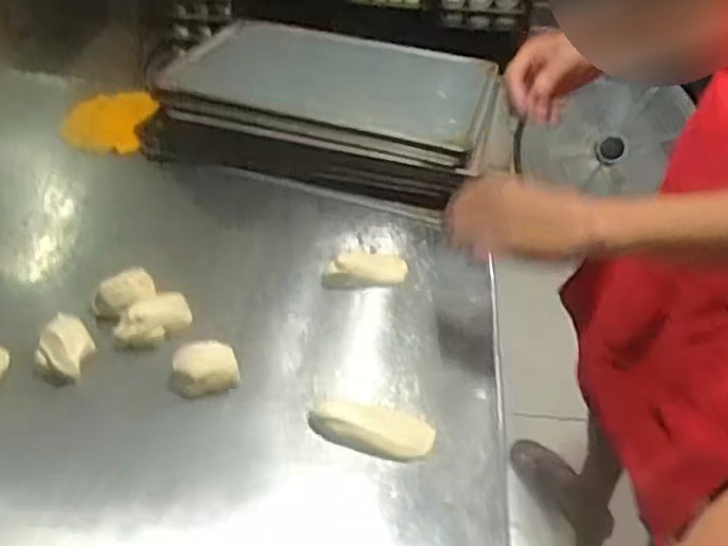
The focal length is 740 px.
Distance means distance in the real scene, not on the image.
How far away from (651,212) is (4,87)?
1006 millimetres

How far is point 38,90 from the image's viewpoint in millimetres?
1179

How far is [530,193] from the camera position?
71.3cm

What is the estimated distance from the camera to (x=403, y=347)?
2.650ft

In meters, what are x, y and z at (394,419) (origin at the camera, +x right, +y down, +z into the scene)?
(0.029, 0.142, 0.719)

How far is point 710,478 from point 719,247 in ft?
1.277

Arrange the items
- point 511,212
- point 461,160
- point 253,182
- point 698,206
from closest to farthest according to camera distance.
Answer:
point 698,206
point 511,212
point 461,160
point 253,182

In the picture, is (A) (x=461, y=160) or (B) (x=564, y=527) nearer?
(A) (x=461, y=160)

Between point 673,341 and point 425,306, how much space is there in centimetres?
28.2

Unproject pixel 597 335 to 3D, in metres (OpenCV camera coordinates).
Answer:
(0.316, 0.085, 1.011)

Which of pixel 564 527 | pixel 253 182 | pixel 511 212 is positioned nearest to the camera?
pixel 511 212

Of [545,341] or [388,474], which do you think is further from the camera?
[545,341]

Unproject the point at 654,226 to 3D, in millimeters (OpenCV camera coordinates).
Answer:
(244, -39, 628)

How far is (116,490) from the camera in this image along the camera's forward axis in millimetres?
848

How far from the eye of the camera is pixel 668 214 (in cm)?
63.2

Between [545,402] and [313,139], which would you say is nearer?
[313,139]

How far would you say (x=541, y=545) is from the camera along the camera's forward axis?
1.534 metres

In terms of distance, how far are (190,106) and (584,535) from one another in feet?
3.801

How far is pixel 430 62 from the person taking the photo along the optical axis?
1223 millimetres

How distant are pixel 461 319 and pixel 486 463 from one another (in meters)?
0.201

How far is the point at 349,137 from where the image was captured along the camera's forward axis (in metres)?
0.977

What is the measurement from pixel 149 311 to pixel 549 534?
1094 mm

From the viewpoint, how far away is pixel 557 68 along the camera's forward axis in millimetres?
848
